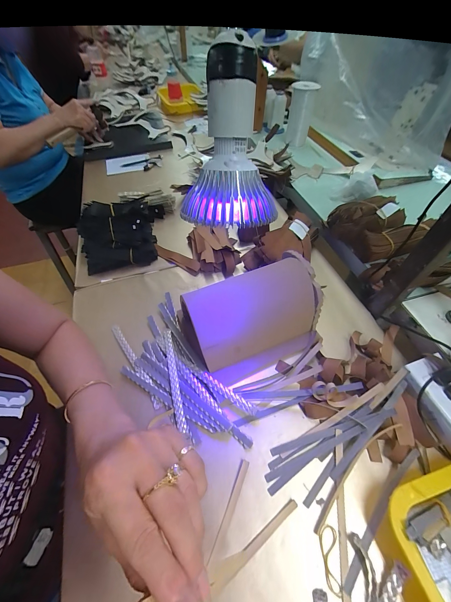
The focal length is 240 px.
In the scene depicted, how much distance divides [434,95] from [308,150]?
294 millimetres

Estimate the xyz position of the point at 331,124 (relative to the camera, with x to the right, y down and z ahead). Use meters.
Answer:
(0.342, -0.570, 0.792)

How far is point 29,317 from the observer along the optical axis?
281 millimetres

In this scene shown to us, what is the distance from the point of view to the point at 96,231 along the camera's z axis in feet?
1.726

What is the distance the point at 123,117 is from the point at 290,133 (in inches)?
26.15

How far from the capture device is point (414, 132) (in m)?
0.646

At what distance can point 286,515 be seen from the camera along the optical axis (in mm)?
290

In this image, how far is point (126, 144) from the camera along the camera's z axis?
84.5 centimetres

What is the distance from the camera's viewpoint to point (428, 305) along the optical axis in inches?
16.61

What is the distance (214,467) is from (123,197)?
2.091ft

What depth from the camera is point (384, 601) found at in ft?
0.815

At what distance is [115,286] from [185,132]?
0.630 m

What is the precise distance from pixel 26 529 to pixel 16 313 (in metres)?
0.224

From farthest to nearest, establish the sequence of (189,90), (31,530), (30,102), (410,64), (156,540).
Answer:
(189,90) > (30,102) > (410,64) > (31,530) > (156,540)

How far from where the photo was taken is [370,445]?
1.078 ft

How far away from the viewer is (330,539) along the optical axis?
0.276 metres

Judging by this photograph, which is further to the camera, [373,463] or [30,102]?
[30,102]

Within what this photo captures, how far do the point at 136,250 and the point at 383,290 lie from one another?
48.0 cm

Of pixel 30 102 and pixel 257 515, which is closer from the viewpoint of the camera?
pixel 257 515

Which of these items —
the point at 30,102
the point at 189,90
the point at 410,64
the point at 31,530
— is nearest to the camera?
the point at 31,530

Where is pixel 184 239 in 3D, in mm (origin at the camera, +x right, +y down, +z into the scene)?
(-96, -143, 572)

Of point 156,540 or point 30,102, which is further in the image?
point 30,102

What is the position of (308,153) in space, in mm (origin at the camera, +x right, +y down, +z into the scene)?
(247, -435, 725)
